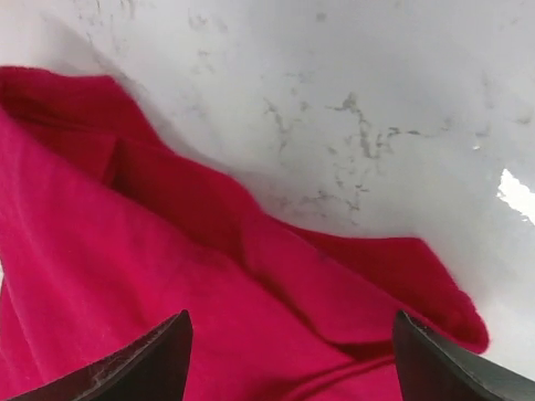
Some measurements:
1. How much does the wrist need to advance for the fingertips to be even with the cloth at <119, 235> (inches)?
1.3
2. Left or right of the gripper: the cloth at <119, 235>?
left
